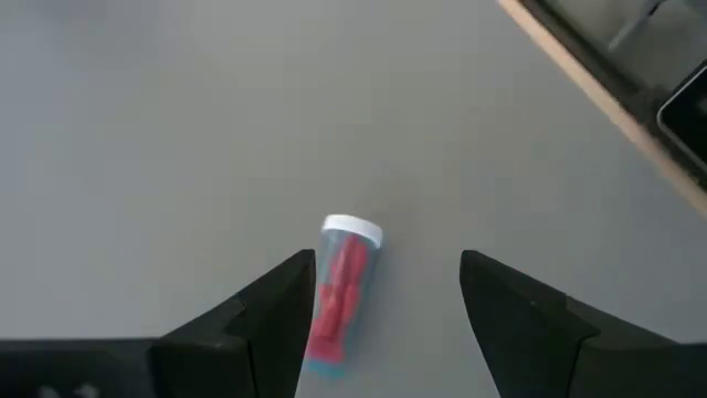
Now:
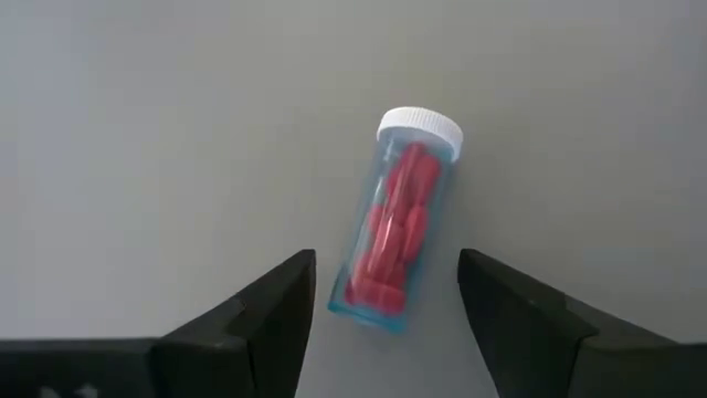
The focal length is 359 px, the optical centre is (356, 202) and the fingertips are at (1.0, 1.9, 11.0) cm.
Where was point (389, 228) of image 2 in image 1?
[332, 301]
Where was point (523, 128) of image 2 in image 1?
[429, 224]
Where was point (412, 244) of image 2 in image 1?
[348, 312]
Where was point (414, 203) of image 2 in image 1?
[349, 283]
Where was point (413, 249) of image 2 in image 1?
[349, 315]
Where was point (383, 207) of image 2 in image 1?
[330, 287]
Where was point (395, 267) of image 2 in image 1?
[335, 328]
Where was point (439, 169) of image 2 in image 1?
[366, 258]
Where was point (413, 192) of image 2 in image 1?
[348, 275]
